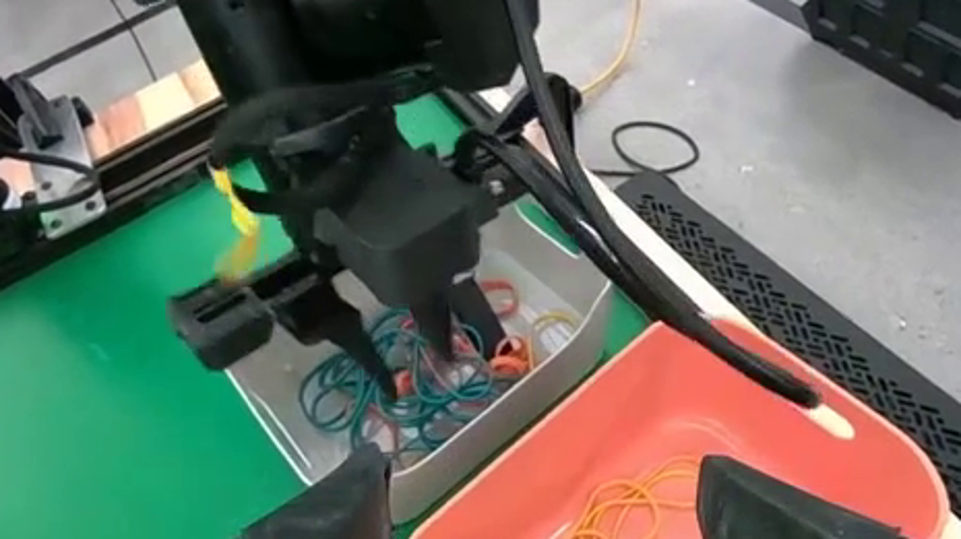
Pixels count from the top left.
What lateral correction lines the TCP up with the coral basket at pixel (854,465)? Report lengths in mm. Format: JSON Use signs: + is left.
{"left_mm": -159}

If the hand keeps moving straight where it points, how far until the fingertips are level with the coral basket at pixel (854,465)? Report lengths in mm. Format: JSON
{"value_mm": 176}

